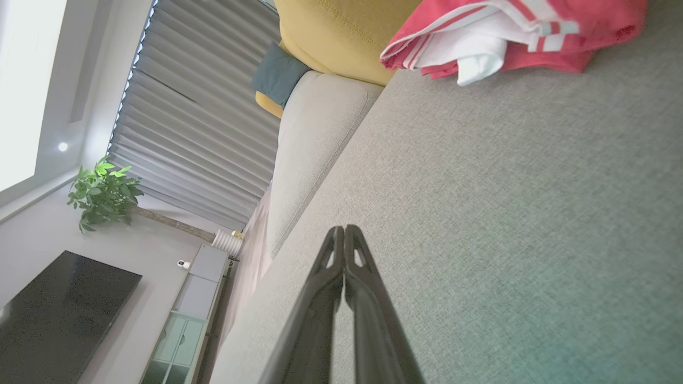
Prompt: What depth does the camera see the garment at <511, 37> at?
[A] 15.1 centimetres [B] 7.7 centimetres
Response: A

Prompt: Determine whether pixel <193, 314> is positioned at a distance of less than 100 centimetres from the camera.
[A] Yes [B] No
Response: B

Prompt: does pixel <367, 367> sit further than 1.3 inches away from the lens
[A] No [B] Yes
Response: B

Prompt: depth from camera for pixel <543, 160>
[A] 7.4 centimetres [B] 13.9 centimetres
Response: B

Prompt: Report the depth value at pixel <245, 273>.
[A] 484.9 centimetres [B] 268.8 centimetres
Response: B

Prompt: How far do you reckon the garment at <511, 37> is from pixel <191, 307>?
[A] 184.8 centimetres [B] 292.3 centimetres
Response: B

